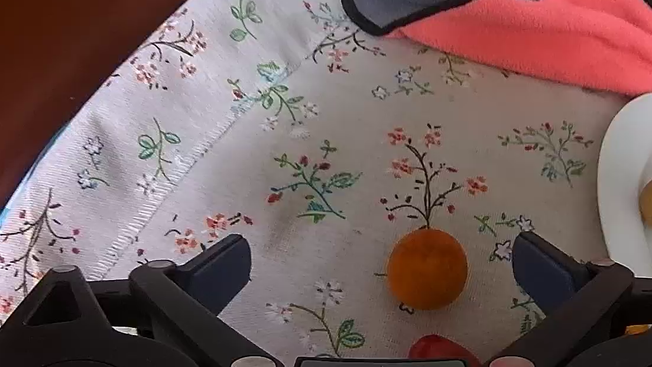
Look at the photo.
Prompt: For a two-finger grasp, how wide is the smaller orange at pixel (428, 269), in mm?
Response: Something like 31 millimetres.

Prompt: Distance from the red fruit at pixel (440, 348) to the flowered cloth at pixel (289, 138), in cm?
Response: Somewhere around 12.1 centimetres.

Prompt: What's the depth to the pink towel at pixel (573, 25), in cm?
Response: About 25.0 centimetres from the camera.

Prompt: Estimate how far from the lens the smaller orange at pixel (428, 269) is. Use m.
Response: About 0.154 metres from the camera.

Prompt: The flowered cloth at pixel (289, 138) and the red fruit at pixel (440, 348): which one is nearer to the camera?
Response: Going with the red fruit.

